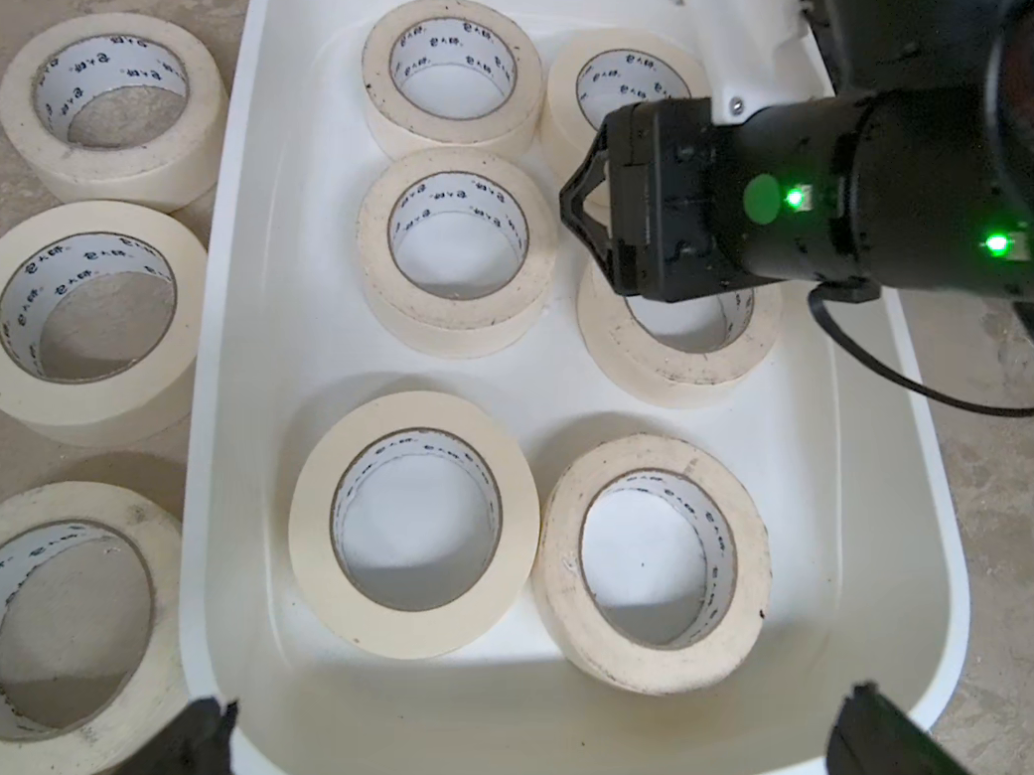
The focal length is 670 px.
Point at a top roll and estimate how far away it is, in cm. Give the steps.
Position in the image: (444, 31)
Edge pixels: (363, 77), (543, 75)
Apparent size = sqrt((543 - 363)**2 + (77 - 75)**2) = 180 px
True size ~ 11.2 cm
Distance = focal length * true size / apparent size = 670 * 11.2 / 180 = 41.7 cm
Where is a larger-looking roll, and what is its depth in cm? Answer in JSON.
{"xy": [0, 751], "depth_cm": 25.8}
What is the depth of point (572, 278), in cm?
41.7
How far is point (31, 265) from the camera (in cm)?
33.5
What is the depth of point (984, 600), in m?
0.386
